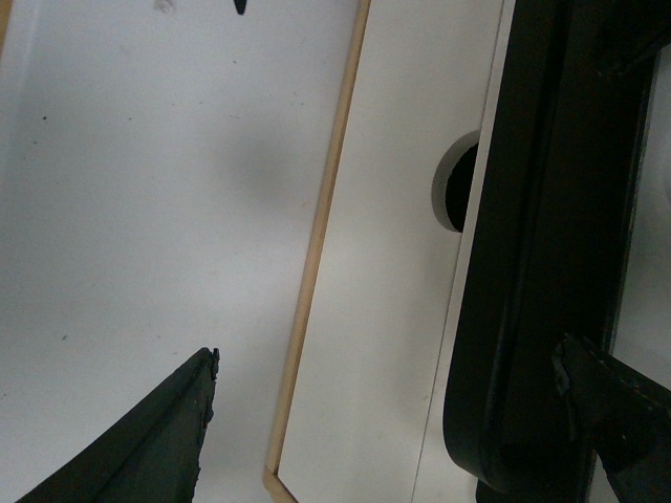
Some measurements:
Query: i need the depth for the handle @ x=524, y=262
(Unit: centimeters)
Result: 9.8 centimeters.
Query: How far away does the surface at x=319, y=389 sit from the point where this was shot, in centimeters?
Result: 23.5 centimeters.
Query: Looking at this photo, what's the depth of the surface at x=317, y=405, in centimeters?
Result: 23.3 centimeters.
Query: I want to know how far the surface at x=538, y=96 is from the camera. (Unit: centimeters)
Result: 10.0 centimeters.
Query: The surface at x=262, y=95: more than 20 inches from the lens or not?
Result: No.
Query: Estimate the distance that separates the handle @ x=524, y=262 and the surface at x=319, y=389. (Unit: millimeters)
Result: 165 millimeters.
